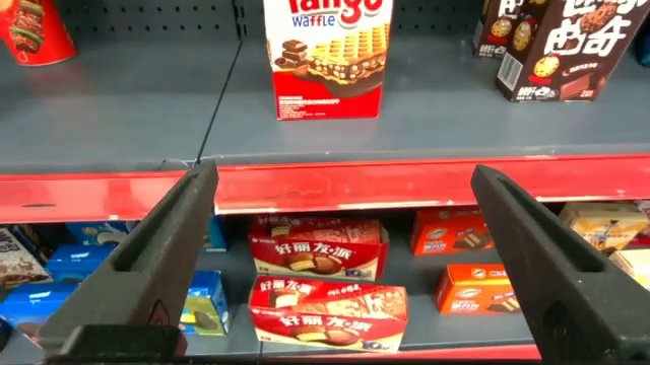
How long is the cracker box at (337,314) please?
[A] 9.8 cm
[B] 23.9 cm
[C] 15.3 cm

[B]

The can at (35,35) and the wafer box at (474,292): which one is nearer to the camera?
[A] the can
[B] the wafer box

[A]

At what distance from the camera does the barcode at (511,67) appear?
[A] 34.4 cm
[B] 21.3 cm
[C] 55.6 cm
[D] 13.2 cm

[A]

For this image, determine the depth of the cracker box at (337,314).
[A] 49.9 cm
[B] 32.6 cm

[A]

